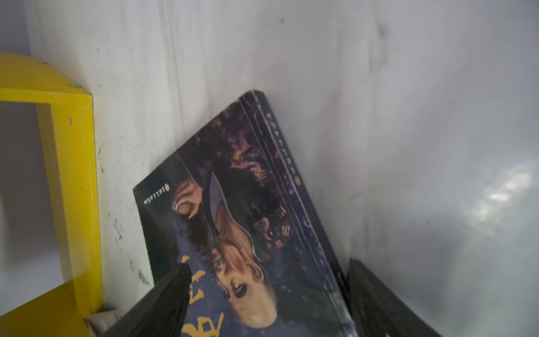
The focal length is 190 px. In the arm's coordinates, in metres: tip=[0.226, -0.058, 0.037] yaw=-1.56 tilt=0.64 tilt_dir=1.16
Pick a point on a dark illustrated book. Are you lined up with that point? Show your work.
Dark illustrated book: at (247, 204)
Where the gripper would land, going straight down: (272, 262)
Offset right in the picture ≈ -0.018 m
Offset up in the picture ≈ 0.025 m
Picture right, in the arm's axes = (cos(yaw), sin(yaw)) = (cos(-1.56), sin(-1.56)) = (0.011, -1.000)
Picture up, in the arm's axes = (-sin(yaw), cos(yaw)) = (1.000, 0.011)
Move = offset right · picture right + offset up · picture up = -0.018 · (0.011, -1.000) + 0.025 · (1.000, 0.011) = (0.025, 0.018) m
New position = tip + move = (0.226, -0.058) + (0.025, 0.018) = (0.251, -0.040) m
Length of the move = √(0.025² + 0.018²) = 0.031 m
Lined up (within 0.02 m)? 0.031 ≥ 0.02, so no
